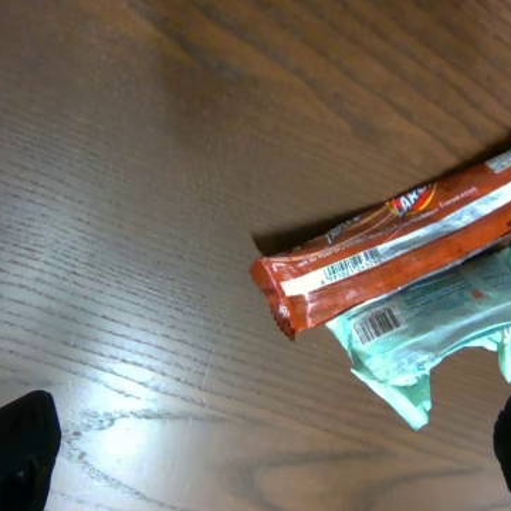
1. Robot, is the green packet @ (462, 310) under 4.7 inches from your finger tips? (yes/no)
no
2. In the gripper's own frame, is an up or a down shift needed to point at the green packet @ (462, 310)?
down
